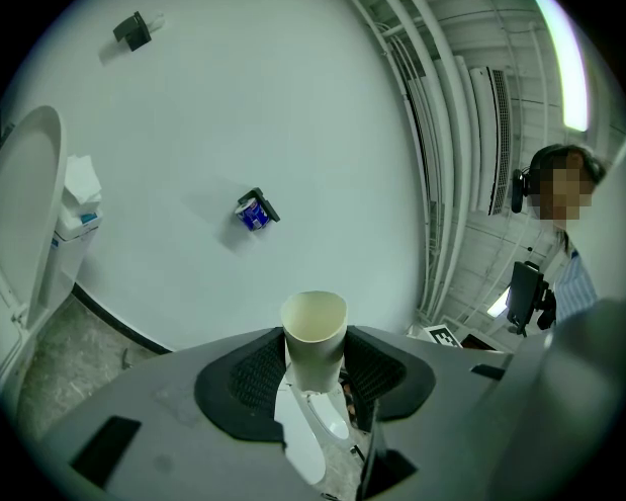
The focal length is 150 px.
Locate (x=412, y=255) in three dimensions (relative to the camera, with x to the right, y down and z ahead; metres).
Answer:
(1.307, 0.063, 1.813)

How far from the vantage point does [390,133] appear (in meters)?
0.957

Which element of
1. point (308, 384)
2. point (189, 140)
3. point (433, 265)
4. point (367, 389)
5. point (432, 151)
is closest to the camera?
point (367, 389)

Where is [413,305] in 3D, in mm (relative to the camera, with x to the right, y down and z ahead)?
(2106, 1143, 2775)

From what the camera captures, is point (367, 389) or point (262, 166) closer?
point (367, 389)

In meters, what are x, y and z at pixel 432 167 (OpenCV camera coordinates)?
(1.168, -0.819, 1.171)

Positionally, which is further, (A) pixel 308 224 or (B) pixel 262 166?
(A) pixel 308 224

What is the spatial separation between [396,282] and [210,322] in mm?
2008

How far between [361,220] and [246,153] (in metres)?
0.845

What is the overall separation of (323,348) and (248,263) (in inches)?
29.50

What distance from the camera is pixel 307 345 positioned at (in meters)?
0.077

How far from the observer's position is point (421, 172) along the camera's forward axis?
1199 millimetres

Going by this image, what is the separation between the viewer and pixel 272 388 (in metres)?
0.072

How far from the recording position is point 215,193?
56.4cm

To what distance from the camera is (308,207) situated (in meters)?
0.827

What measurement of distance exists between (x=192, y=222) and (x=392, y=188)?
139.9 cm

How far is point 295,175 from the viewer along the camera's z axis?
72.4 centimetres

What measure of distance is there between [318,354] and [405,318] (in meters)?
3.639

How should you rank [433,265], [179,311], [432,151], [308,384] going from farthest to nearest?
[433,265] > [432,151] > [179,311] > [308,384]

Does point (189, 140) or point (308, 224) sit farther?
point (308, 224)

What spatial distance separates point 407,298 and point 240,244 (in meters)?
2.681

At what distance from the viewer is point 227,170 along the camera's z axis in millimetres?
555

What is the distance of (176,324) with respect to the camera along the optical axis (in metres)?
0.612
